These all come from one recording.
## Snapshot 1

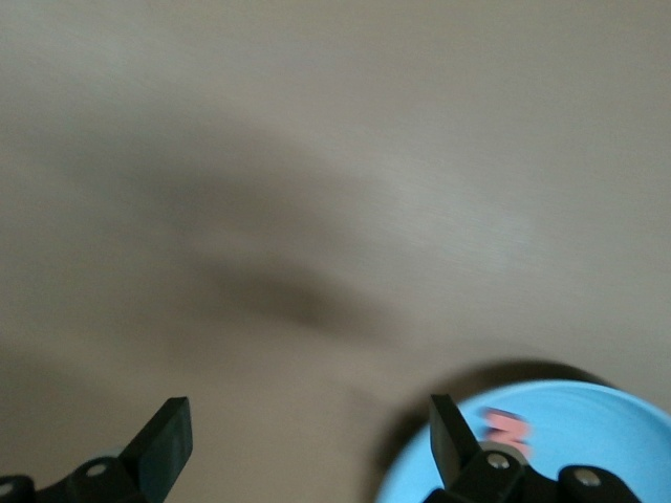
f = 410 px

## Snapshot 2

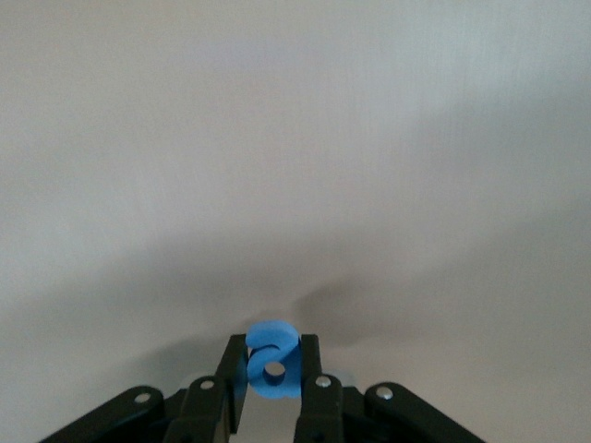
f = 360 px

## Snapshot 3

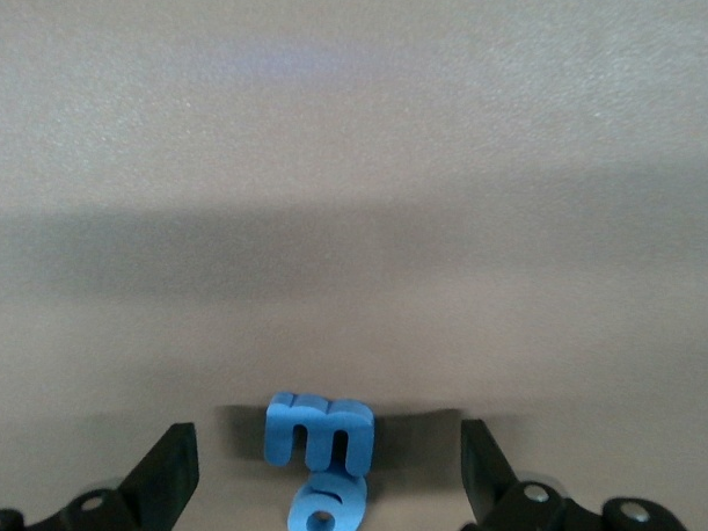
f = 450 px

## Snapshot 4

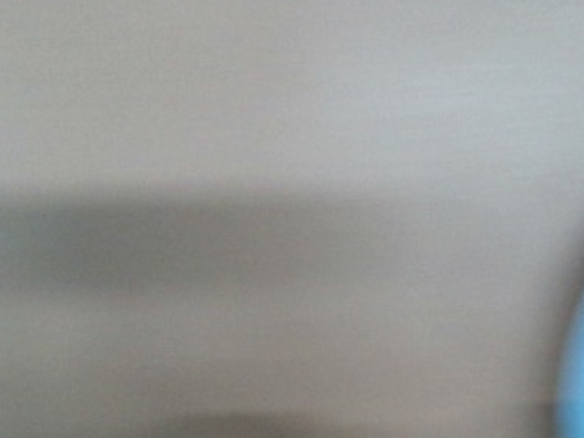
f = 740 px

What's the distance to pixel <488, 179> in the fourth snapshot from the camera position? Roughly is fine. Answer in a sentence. That's 22 cm.
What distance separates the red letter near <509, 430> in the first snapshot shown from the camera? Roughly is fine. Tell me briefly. 24 cm from the camera.
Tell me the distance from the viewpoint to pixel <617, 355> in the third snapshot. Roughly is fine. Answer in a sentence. It's 14 cm away.
